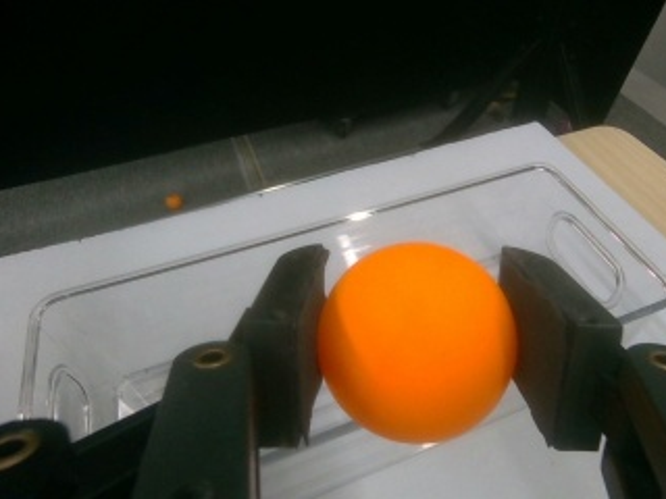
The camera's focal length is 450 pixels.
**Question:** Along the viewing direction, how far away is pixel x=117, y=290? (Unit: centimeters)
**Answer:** About 20.6 cm

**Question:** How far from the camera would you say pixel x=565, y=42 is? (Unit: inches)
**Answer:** About 46.5 in

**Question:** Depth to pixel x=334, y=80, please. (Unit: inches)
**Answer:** About 51.4 in

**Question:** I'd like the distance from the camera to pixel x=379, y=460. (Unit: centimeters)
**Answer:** About 21.5 cm

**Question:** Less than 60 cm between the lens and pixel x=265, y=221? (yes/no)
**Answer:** Yes

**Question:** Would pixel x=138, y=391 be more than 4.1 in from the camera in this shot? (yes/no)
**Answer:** Yes

